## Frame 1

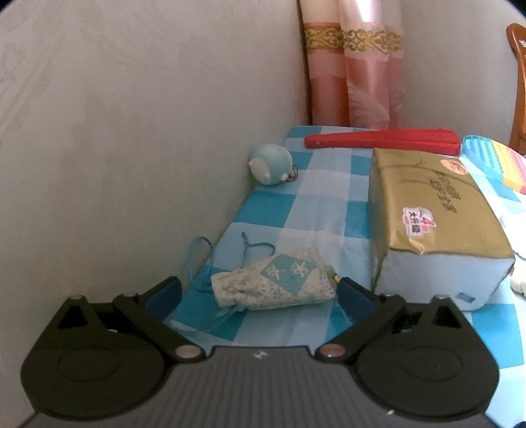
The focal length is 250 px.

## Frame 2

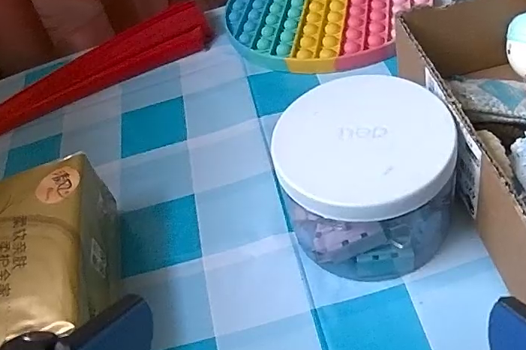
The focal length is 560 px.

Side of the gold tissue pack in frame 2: left.
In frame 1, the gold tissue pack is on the right.
